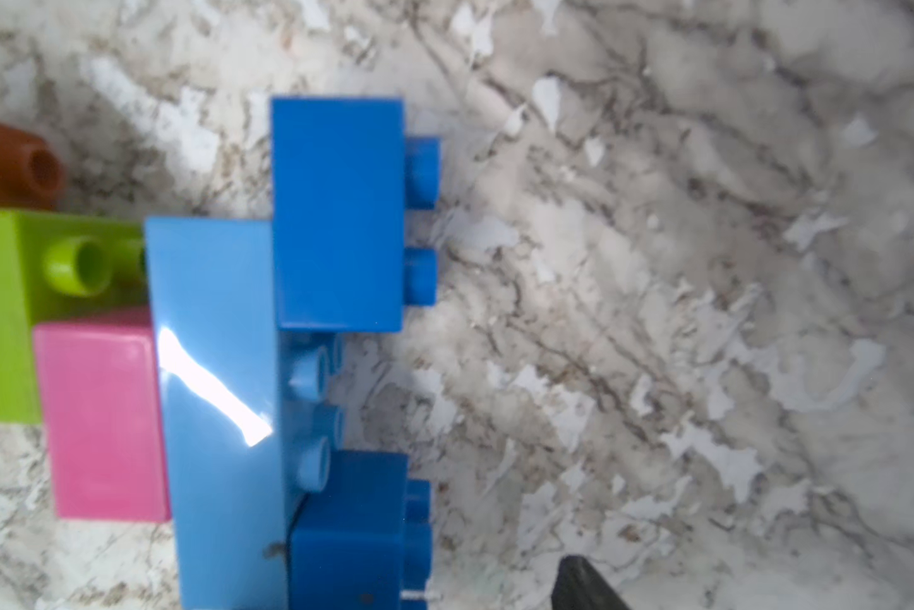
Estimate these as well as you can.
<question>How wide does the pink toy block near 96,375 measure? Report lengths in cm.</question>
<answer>Roughly 1.9 cm.</answer>
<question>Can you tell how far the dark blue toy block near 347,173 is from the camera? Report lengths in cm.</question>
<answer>The depth is 6.1 cm.</answer>
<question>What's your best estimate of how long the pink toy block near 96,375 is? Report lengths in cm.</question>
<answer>It's 3.2 cm long.</answer>
